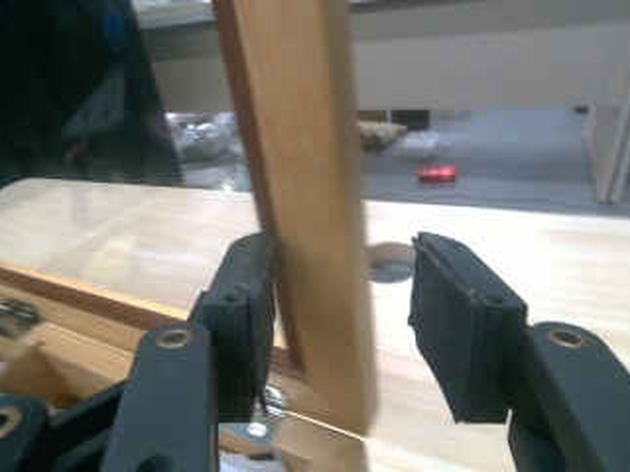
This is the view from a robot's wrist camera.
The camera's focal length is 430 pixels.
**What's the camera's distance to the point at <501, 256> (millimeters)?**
Approximately 306 millimeters

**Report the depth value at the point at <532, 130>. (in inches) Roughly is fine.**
Approximately 73 inches

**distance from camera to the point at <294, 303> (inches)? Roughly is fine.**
Approximately 4 inches

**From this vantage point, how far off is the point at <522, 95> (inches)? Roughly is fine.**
Approximately 52 inches

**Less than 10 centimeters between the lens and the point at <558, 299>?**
No

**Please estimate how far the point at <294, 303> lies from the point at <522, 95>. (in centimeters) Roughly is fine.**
Approximately 144 centimeters

